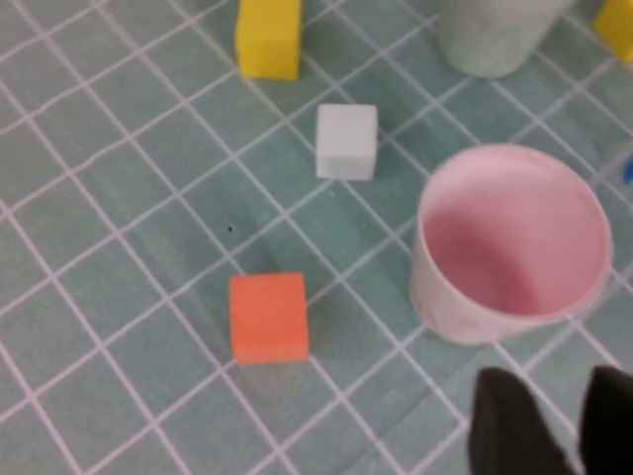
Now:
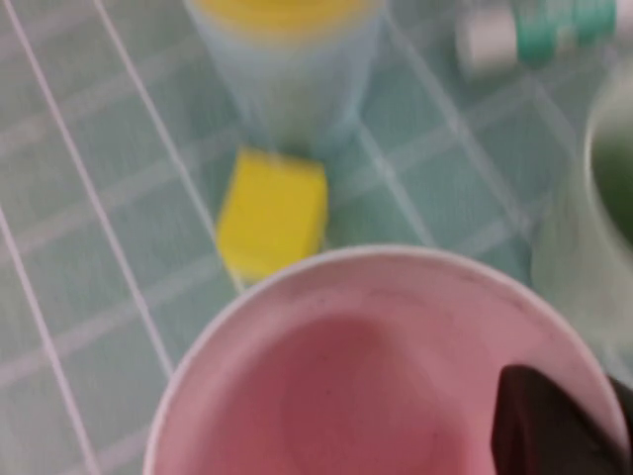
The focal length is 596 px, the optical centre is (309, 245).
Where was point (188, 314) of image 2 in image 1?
[219, 105]
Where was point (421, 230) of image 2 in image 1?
[372, 33]
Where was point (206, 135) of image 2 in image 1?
out of view
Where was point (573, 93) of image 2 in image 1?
out of view
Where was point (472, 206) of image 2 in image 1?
[404, 14]
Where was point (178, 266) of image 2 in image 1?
[205, 76]
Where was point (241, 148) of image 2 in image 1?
out of view
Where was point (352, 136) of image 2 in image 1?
out of view
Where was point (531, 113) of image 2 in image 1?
out of view
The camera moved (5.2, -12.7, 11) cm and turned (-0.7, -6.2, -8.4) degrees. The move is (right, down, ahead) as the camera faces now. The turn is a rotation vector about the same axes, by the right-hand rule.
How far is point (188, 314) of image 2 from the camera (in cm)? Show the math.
Match in image 1: (219, 105)
Lens distortion: small
With the camera's turn undone = (219, 105) rotated by (0.7, 6.2, 8.4) degrees = (305, 92)
Parallax in y = 92 - 314 = -222 px
Pixels from centre = 92 - 245 = -153 px
Depth = (focal length * move down - pixels from centre * move ahead) / parallax = (596 * (-12.7) - (-153) * 11) / (-222) = (-7569.2 - (-1683)) / (-222) = -5886.2 / (-222) = 26.5 cm
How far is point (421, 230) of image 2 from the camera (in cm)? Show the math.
Match in image 1: (372, 33)
Lens distortion: small
With the camera's turn undone = (372, 33) rotated by (0.7, 6.2, 8.4) degrees = (470, 37)
Parallax in y = 37 - 230 = -193 px
Pixels from centre = 37 - 245 = -208 px
Depth = (focal length * move down - pixels from centre * move ahead) / parallax = (596 * (-12.7) - (-208) * 11) / (-193) = (-7569.2 - (-2288)) / (-193) = -5281.2 / (-193) = 27.4 cm
